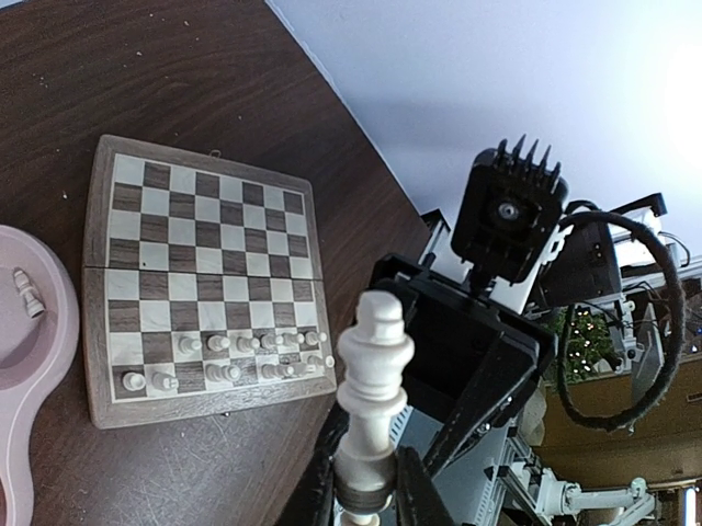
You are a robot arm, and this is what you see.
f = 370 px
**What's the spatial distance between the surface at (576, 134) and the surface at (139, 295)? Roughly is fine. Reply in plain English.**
~71 cm

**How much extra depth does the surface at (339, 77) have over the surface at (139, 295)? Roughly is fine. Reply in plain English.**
Roughly 39 cm.

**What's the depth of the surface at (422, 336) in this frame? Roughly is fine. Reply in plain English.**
Depth: 17 cm.

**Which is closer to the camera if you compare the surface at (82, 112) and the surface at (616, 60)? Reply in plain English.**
The surface at (82, 112), it seems.

